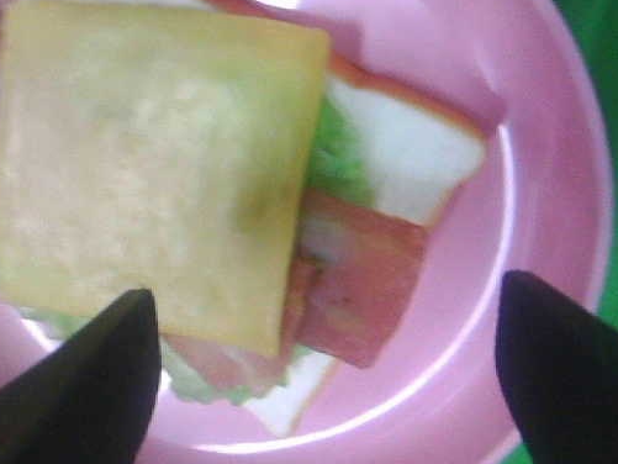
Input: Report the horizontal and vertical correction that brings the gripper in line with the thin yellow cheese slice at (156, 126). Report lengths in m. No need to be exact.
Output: 0.04 m left; 0.03 m up
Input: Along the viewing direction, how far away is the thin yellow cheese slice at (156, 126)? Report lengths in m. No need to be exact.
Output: 0.15 m
